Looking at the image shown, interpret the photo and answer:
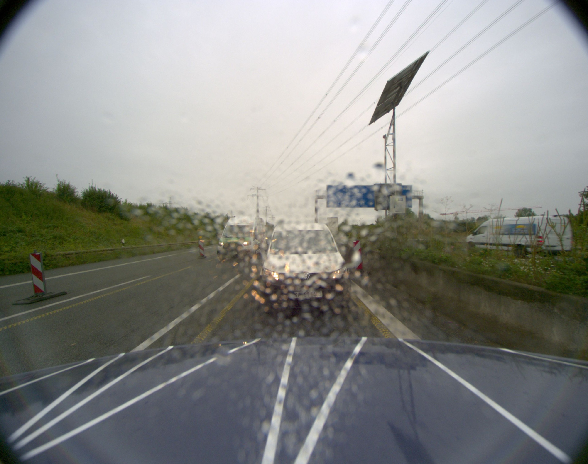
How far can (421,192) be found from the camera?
130 ft

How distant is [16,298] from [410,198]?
45.0 metres

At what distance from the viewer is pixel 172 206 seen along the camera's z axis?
146 feet

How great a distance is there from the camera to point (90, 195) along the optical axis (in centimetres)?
2374

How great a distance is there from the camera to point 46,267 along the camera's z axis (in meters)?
10.4

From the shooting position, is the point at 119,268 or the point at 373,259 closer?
the point at 373,259

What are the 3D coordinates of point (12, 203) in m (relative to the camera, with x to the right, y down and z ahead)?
(-22.43, -2.43, 16.39)

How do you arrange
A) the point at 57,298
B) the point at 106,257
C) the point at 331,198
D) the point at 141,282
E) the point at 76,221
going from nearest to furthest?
the point at 57,298, the point at 141,282, the point at 106,257, the point at 76,221, the point at 331,198

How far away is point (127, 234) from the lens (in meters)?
22.3

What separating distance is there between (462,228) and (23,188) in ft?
173

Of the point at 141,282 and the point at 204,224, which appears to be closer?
the point at 141,282

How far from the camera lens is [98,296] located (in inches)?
232

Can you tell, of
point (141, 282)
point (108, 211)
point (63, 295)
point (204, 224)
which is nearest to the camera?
point (63, 295)

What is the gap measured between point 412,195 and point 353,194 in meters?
11.1

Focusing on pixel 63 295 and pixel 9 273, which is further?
pixel 9 273

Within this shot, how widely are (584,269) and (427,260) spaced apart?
2601 millimetres

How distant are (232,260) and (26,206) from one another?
19036 mm

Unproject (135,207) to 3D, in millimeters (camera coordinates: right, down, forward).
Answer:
(-25073, -4261, 32539)

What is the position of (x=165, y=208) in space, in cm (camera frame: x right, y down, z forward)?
(-2401, -479, 3816)

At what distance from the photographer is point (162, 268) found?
10.6 metres

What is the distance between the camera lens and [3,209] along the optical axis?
585 inches

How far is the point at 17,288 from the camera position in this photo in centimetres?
709

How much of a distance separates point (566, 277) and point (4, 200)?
28.8 metres
